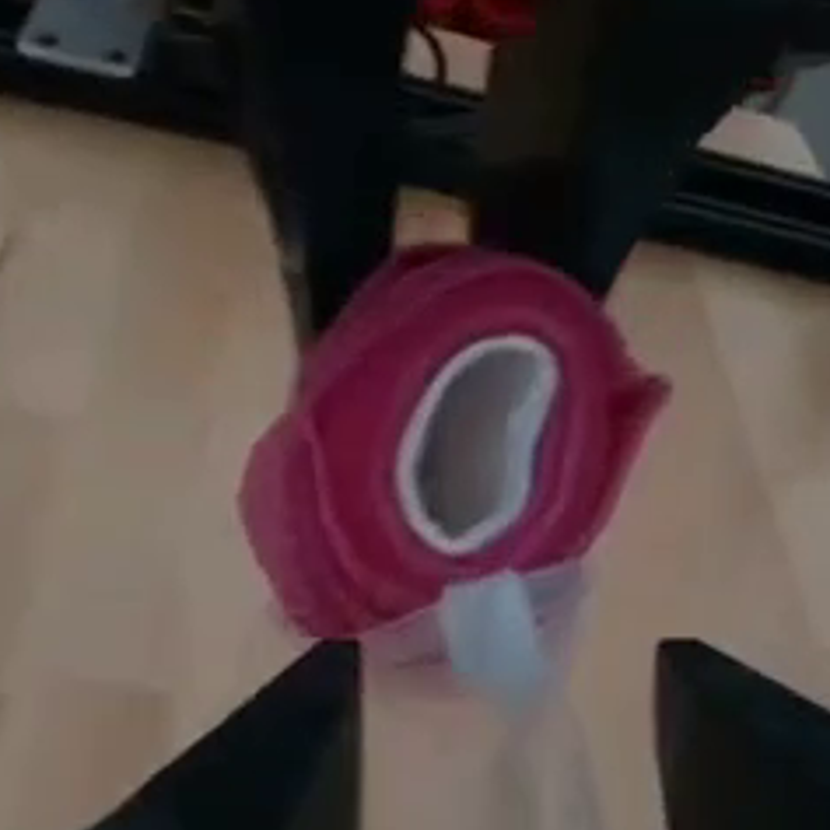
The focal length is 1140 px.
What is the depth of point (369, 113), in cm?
13.3
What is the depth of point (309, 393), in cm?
12.6
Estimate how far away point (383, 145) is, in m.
0.14
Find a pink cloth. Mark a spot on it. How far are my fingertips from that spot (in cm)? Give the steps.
Where the fingertips would meet: pixel (508, 691), depth ~ 11.0 cm
Pink cloth: pixel (446, 295), depth ~ 12.6 cm
Forward = object depth - fingertip depth = 12.6 - 11.0 = 1.6 cm
Right of the fingertips ~ -0.5 cm
Down from the fingertips ~ -4.1 cm
Straight-line distance = sqrt(forward**2 + right**2 + down**2) = sqrt(1.6**2 + (-0.5)**2 + (-4.1)**2) = 4.4 cm
